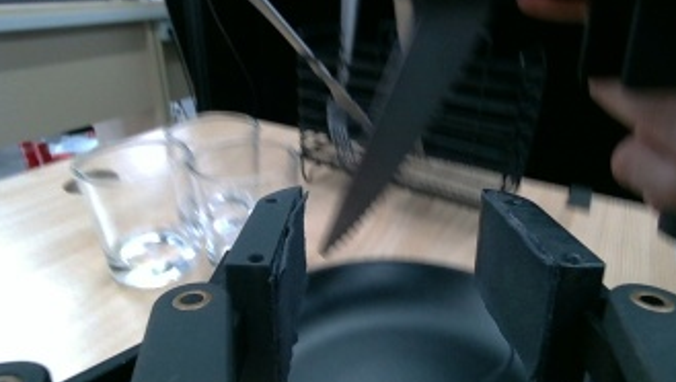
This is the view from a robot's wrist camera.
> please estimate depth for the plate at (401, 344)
24.7 centimeters or so.
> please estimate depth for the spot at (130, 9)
170.9 centimeters or so.
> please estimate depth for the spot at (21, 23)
143.3 centimeters or so.
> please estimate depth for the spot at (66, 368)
25.0 centimeters or so.
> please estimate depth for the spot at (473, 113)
41.7 centimeters or so.
